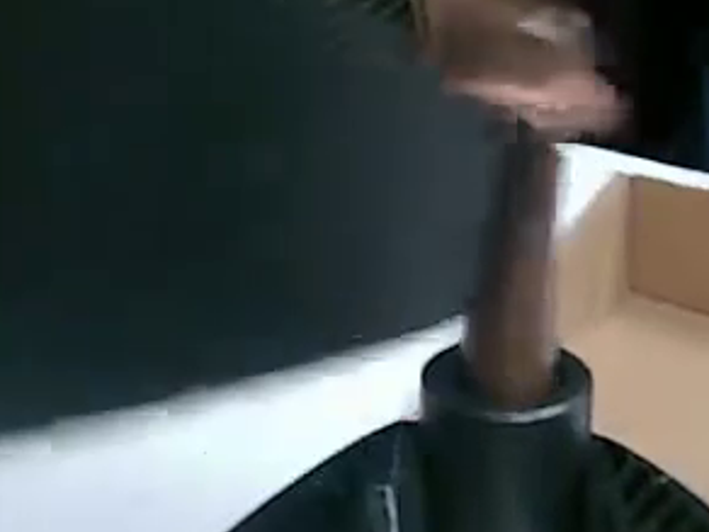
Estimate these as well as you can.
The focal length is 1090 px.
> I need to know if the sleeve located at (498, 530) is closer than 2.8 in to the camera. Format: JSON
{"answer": false}
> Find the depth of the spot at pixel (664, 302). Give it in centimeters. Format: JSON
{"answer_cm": 38.7}
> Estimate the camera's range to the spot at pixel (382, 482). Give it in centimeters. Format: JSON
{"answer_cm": 12.4}
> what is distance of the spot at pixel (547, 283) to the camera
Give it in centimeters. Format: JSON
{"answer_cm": 11.9}
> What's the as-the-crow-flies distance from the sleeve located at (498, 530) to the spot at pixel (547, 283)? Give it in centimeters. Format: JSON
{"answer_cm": 3.1}
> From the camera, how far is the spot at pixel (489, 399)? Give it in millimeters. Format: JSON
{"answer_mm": 123}
